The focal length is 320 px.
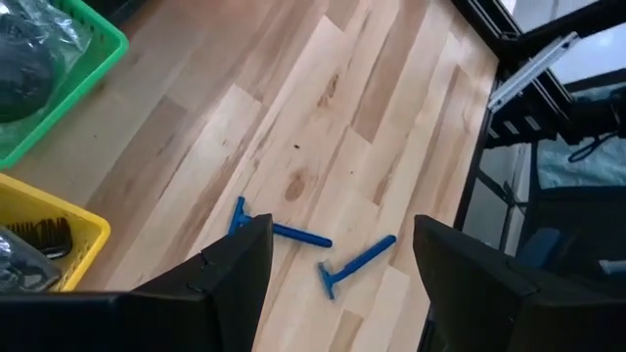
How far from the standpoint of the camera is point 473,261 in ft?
0.237

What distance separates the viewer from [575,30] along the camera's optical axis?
496 millimetres

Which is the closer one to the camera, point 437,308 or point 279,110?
point 437,308

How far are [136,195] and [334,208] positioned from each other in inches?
7.82

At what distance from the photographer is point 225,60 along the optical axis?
0.314m

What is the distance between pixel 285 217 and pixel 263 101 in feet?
0.405

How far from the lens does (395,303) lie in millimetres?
395

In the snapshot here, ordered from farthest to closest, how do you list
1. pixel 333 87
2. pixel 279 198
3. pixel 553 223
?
pixel 553 223 > pixel 333 87 > pixel 279 198

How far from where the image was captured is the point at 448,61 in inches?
20.22

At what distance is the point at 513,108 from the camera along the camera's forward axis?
686mm

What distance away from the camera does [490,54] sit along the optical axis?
0.589 m

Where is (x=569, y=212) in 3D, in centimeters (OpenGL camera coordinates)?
(195.3, -25.8, -240.7)

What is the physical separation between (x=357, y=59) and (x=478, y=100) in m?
0.269

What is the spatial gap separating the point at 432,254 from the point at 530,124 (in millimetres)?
787

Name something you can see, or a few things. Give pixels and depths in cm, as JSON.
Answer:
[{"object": "yellow tray", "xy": [92, 235], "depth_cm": 20.8}]

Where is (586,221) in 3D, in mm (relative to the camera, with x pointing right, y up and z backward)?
(1920, -301, -2221)

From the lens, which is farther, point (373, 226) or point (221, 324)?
point (373, 226)

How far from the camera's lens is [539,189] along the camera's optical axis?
8.968 feet
